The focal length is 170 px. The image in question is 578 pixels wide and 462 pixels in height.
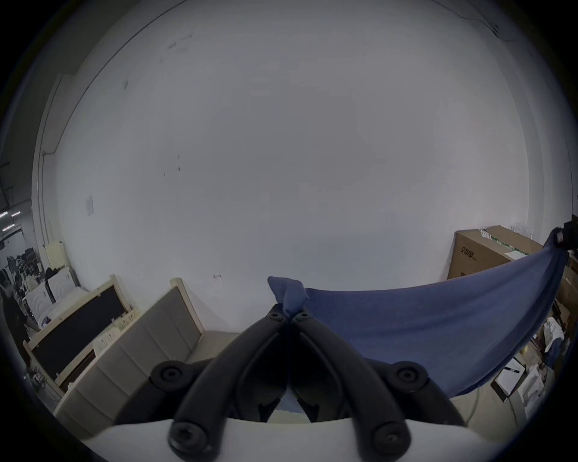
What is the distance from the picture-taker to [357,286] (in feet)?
2.379

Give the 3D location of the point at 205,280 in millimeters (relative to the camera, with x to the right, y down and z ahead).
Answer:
(-436, 256, 802)

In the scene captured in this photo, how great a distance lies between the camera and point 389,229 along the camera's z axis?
25.21 inches

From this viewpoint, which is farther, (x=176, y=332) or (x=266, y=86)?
(x=176, y=332)

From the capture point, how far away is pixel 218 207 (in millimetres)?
690

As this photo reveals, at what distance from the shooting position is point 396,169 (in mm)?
567

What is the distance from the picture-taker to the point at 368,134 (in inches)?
21.38

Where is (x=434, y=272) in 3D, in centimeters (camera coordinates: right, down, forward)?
(76.3, 21.6, 66.7)

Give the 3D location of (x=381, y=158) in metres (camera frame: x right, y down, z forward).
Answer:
(0.360, -0.285, 0.564)

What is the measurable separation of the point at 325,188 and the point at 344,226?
0.556 feet

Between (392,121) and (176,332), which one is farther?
(176,332)

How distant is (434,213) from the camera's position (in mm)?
591

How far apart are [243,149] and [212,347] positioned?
1018 mm

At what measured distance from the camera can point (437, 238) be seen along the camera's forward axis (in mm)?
619

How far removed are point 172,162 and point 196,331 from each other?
0.939 meters

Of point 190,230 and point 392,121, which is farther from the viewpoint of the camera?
point 190,230

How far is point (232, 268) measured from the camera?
764 millimetres

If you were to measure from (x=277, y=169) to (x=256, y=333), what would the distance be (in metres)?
0.621

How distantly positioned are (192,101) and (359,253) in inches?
40.65

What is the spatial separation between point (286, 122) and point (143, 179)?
0.814 metres

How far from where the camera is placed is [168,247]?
77.7cm
